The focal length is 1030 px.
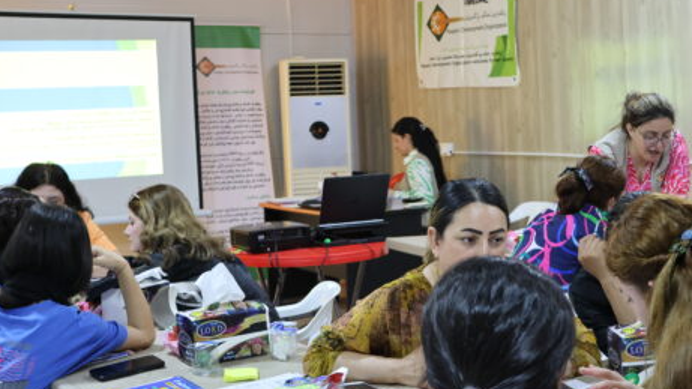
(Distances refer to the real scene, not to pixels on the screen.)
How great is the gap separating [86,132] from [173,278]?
470cm

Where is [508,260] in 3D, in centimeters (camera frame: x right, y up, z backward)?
(23, -9, -146)

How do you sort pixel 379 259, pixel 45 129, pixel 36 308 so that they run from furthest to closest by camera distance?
pixel 45 129 > pixel 379 259 > pixel 36 308

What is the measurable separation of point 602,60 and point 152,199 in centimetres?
369

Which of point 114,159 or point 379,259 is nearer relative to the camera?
point 379,259

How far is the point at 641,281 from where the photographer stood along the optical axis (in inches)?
82.4

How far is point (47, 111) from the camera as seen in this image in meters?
8.39

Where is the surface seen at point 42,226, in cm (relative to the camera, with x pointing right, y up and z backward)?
(-80, -9, -284)

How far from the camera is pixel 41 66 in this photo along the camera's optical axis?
8.31m

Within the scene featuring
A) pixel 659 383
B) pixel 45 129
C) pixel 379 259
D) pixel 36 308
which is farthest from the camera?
pixel 45 129

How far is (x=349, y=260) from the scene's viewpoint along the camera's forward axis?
6167mm

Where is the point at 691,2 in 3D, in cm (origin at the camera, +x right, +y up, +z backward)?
(207, 115, -607)

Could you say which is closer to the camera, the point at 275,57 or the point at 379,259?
the point at 379,259

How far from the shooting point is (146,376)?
2.96 metres

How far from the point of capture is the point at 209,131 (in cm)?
914

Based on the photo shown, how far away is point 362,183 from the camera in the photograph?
21.1 ft

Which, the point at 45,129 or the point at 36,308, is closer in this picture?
the point at 36,308

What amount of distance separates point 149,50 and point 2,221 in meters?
5.50

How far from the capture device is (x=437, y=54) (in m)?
8.60

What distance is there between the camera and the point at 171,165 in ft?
28.9

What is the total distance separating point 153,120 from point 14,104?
1076 millimetres

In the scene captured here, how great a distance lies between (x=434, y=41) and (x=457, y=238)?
599 centimetres

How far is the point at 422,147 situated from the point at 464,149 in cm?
63
